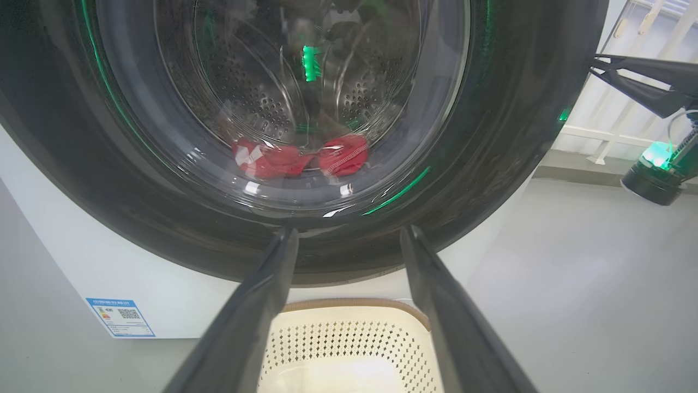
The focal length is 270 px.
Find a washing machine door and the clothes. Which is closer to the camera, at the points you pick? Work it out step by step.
Washing machine door: pixel (490, 164), depth ≈ 29.2 cm
Clothes: pixel (344, 156), depth ≈ 36.2 cm
Comparison: 29.2 < 36.2
Closer to the camera: washing machine door
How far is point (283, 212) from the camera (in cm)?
34.8
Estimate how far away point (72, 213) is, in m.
0.282
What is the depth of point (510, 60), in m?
0.242
